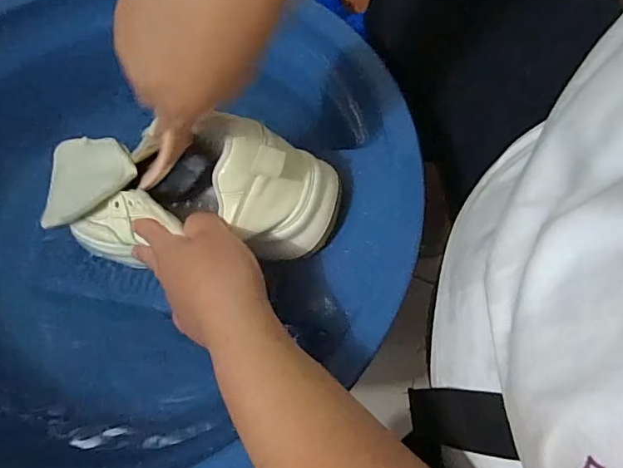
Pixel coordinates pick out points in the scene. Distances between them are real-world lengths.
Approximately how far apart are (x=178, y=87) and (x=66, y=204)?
0.690ft

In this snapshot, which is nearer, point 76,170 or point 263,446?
point 263,446

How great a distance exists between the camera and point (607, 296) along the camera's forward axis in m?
0.17

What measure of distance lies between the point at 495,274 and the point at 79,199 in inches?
12.85

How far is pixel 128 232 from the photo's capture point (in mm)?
399

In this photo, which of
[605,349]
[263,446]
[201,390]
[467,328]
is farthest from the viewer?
[201,390]

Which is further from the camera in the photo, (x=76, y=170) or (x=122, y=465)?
(x=76, y=170)

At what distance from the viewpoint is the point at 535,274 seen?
201 millimetres

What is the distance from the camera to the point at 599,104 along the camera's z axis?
0.20m

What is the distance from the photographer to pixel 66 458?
0.35 metres

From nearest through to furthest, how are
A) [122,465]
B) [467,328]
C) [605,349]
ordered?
1. [605,349]
2. [467,328]
3. [122,465]

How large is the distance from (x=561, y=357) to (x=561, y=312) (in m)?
0.02

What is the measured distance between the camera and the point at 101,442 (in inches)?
14.44

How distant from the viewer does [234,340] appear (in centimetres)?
26.8

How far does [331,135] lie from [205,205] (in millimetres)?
121

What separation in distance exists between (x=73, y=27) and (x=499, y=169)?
1.432 feet

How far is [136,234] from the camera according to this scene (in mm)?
387

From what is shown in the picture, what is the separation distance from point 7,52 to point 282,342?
0.42 meters

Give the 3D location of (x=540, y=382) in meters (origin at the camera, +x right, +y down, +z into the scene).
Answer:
(0.084, 0.055, 0.183)

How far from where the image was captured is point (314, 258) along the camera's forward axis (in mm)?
375

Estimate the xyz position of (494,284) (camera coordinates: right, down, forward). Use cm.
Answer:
(9.1, 2.5, 24.8)

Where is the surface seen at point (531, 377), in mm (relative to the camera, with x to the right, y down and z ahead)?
(83, 55, 189)

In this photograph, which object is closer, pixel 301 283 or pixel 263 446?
pixel 263 446
